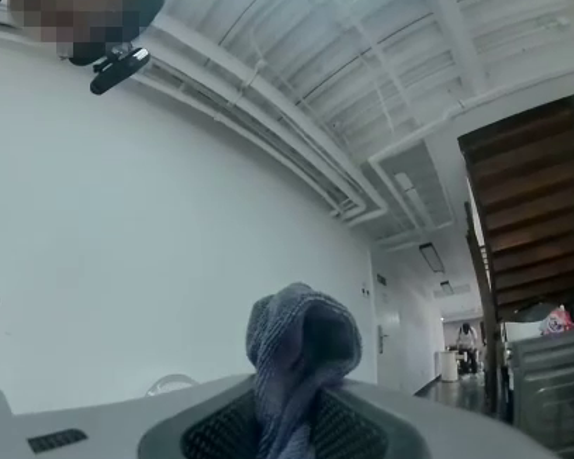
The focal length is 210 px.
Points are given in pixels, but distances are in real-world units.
### How long would a straight line from the spot at pixel 252,279 to the spot at pixel 287,347 be?
1.19m.

### How long would a straight line from the spot at pixel 441,166 to the spot at pixel 425,186 be?
0.43m.

### How long would a straight line from the spot at pixel 149,93 to the spot at pixel 445,347 be?
6.77m.

### Out of the spot at pixel 287,347 and the spot at pixel 425,186, which one is the farther away?
The spot at pixel 425,186.

### What distance is the spot at pixel 414,240 from the camera at?
2.82m.

### camera distance: the spot at pixel 445,347 less than the spot at pixel 149,93?
No.

### So how far away from us is the spot at pixel 441,166 in this picture?
1.74m.

### Depth of the spot at pixel 252,279 from the viewer?
1.23m.

